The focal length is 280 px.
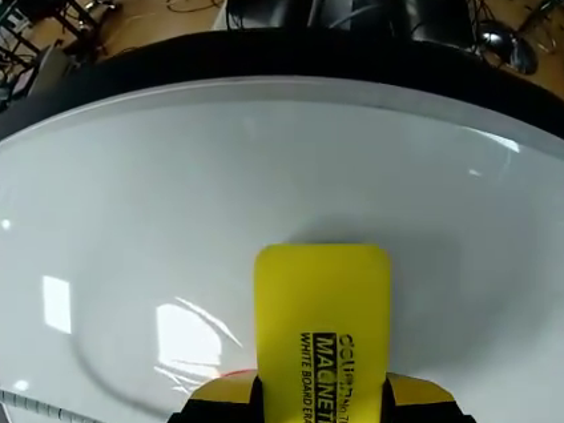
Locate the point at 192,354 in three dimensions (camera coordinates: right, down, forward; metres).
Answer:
(-0.048, 0.070, 0.125)

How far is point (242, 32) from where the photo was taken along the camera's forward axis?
152 mm

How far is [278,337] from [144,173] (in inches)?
4.55

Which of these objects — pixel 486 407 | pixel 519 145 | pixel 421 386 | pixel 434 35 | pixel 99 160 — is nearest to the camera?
pixel 421 386

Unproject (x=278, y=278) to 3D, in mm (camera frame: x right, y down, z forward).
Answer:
(-1, 22, 89)

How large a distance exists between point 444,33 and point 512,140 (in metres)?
0.72

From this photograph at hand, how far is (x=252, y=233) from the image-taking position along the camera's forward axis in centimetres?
12.9

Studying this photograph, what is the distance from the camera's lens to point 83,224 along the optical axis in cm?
14.8

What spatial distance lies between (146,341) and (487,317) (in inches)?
7.16

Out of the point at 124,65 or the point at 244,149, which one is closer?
the point at 244,149

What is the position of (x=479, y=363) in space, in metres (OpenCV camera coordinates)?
(0.100, 0.076, 0.101)

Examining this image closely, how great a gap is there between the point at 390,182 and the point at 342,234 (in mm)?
33

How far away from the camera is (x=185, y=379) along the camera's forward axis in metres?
0.12

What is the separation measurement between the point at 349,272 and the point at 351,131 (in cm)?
7.4

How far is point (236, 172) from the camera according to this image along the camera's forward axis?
13.5 centimetres

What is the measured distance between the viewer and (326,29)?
14.4 centimetres

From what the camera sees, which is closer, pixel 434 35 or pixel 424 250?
pixel 424 250

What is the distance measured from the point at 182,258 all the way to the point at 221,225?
0.086ft

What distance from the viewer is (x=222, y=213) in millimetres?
133

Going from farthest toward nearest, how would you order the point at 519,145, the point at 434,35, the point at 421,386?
1. the point at 434,35
2. the point at 519,145
3. the point at 421,386

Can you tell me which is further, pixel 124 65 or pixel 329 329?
pixel 124 65

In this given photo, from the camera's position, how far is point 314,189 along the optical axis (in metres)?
0.13

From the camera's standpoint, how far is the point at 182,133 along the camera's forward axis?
0.14 metres
